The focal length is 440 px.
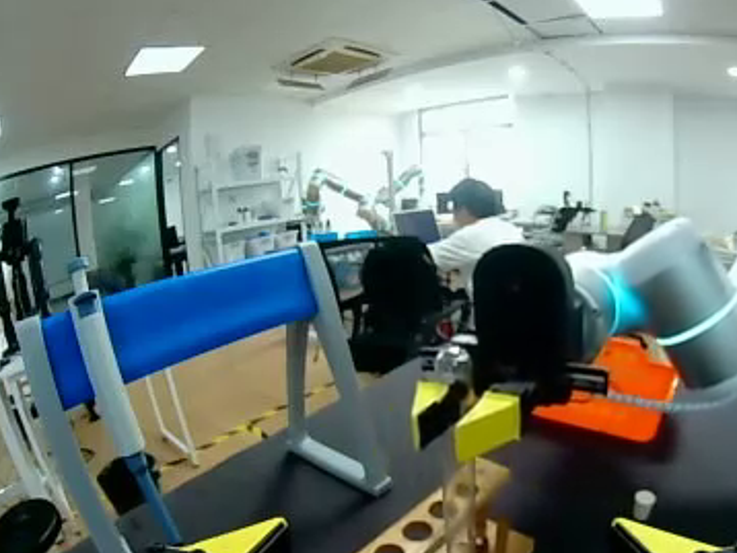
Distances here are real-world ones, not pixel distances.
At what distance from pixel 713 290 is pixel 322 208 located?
3166 millimetres

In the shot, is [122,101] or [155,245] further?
[155,245]

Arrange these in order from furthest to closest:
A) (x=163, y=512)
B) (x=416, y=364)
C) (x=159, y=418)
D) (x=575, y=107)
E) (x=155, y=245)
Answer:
(x=155, y=245), (x=575, y=107), (x=159, y=418), (x=416, y=364), (x=163, y=512)

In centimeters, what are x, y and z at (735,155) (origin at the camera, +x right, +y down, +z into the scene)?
(389.2, -164.0, 347.9)

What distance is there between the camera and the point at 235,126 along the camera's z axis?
4.794 meters

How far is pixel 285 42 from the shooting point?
11.364 ft

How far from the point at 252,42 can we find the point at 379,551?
3976 millimetres

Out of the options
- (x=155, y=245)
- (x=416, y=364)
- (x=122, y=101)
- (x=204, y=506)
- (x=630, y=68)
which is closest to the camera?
(x=204, y=506)

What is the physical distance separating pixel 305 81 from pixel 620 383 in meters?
4.771

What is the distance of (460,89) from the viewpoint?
5.228 metres

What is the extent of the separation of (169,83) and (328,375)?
3420 mm

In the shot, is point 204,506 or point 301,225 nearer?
point 204,506

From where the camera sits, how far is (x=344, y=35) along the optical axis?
3479mm

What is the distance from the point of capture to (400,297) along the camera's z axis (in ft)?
5.386

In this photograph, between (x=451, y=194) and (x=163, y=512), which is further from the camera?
(x=451, y=194)

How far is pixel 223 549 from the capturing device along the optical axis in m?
0.078

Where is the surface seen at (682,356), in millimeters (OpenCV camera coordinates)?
(308, 67, 347)

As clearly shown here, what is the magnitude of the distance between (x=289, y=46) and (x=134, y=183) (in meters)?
3.015

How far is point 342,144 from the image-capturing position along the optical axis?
585.2cm

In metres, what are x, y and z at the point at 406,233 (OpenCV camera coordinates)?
(0.209, -0.245, 2.467)

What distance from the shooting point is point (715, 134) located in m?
3.610

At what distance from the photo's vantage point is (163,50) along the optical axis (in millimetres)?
2979

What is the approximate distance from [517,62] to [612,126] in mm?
1505
